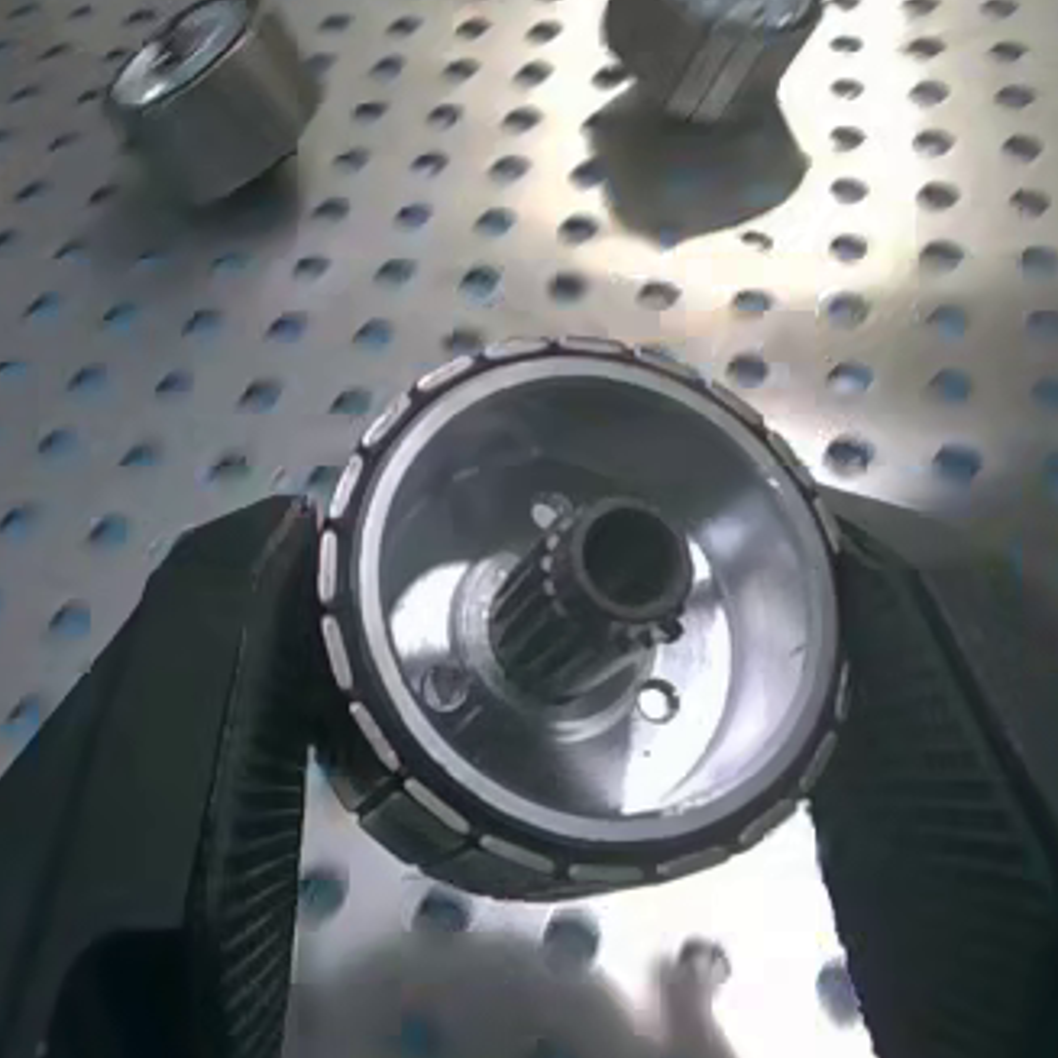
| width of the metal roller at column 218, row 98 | 3.6 centimeters |
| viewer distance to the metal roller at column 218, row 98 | 22.6 centimeters |
